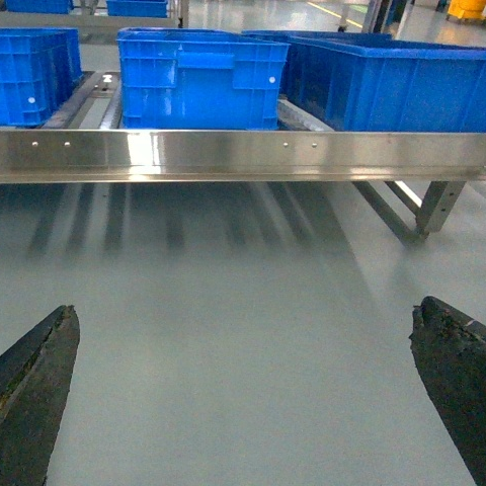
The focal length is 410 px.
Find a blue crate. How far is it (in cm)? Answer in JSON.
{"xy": [185, 78], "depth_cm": 79.4}
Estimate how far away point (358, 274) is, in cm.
99.8
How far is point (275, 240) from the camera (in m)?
1.084
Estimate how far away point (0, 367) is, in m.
0.077
